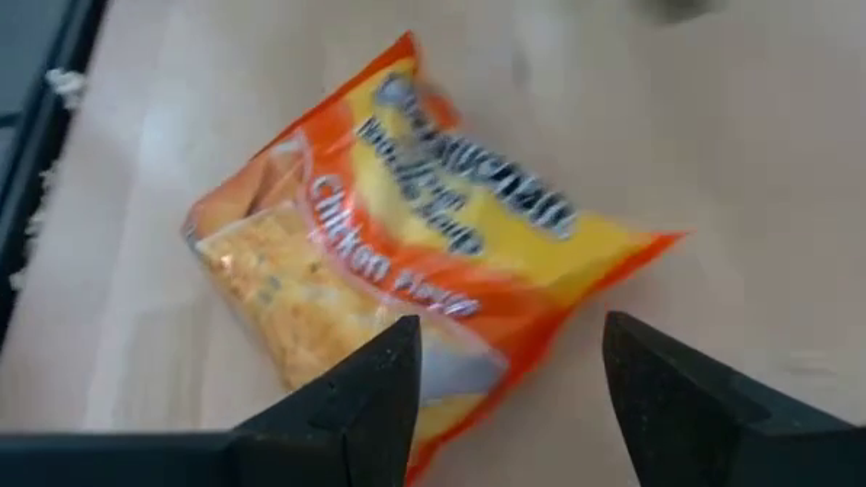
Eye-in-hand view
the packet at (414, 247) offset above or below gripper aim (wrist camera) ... 13 millimeters up
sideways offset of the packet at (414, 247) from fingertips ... 25 millimeters left
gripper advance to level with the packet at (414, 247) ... 29 millimeters
